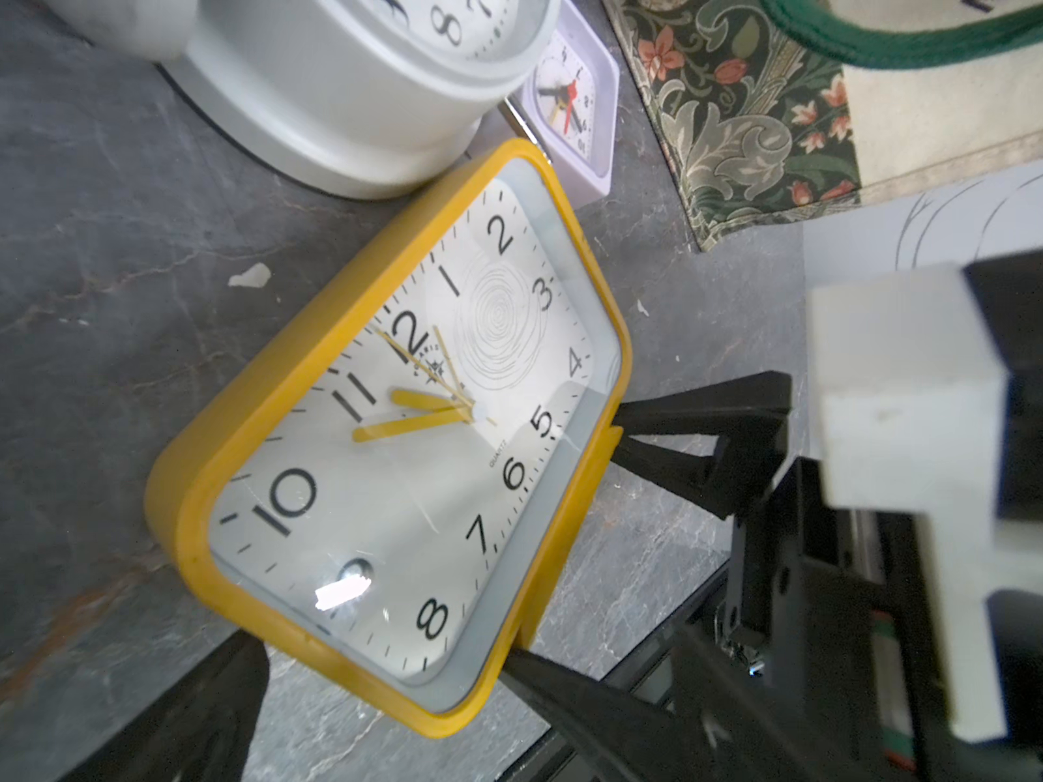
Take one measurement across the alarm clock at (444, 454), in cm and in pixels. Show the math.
Actual size ≈ 15.0 cm
Edge pixels: (264, 639), (607, 287)
Size in pixels = √((607 − 264)² + (639 − 287)²) = 491 px
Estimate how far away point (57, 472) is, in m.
0.095
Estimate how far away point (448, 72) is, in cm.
10.3
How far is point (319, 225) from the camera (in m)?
0.134
